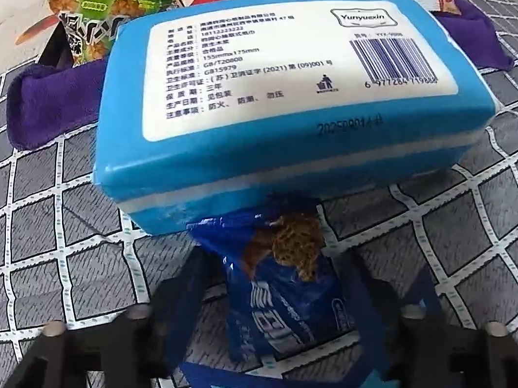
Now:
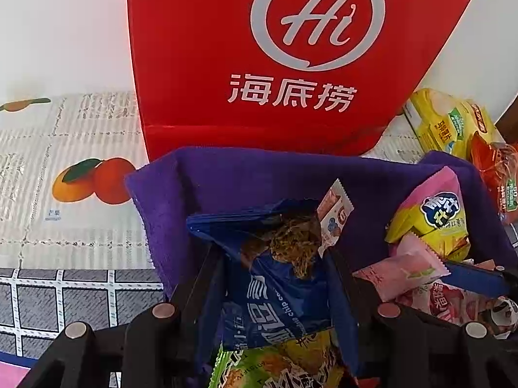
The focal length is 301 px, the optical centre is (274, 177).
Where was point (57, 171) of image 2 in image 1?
[20, 34]
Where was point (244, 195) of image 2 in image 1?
out of view
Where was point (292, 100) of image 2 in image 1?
out of view
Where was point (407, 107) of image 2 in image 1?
out of view
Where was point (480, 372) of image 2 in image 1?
on the gripper
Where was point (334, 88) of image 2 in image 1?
out of view
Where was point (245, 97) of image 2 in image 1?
out of view
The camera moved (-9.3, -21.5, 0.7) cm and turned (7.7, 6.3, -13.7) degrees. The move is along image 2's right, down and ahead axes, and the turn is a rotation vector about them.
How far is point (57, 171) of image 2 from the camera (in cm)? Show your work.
Match in image 1: (20, 34)
Lens distortion: too large to triangulate
Estimated depth ≈ 22.6 cm
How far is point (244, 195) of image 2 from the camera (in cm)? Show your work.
Match in image 1: out of view, so can't triangulate
Estimated depth ≈ 23.9 cm
